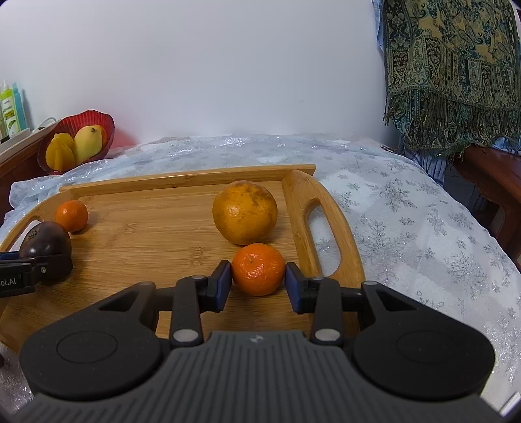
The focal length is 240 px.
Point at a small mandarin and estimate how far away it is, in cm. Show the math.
Location: (258, 268)
Opposite edges: (251, 296), (264, 243)
Size in pixels = √((264 - 251)² + (296 - 243)²) = 55 px
True size ≈ 3.6 cm
Distance = focal length × true size / size in pixels = 240 × 3.6 / 55 = 15.7 cm
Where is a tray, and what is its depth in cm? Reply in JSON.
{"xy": [182, 177], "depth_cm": 28.5}
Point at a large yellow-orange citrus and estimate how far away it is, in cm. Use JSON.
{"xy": [244, 211], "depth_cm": 17.7}
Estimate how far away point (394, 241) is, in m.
0.21
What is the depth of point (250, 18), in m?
0.44
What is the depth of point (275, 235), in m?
0.21
